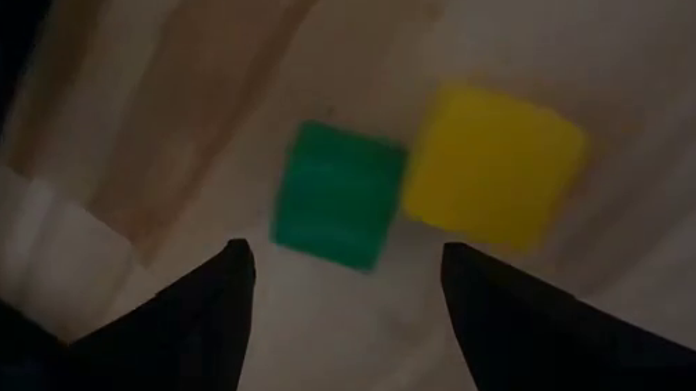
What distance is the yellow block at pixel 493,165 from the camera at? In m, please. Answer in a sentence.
The distance from the camera to the yellow block at pixel 493,165 comes out to 0.092 m.
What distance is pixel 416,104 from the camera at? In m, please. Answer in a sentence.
The distance from the camera to pixel 416,104 comes out to 0.118 m.
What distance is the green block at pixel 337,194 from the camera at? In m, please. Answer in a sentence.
The distance from the camera to the green block at pixel 337,194 comes out to 0.111 m.
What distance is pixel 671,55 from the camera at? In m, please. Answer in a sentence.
The distance from the camera to pixel 671,55 comes out to 0.108 m.
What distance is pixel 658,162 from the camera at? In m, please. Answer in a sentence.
The distance from the camera to pixel 658,162 comes out to 0.117 m.
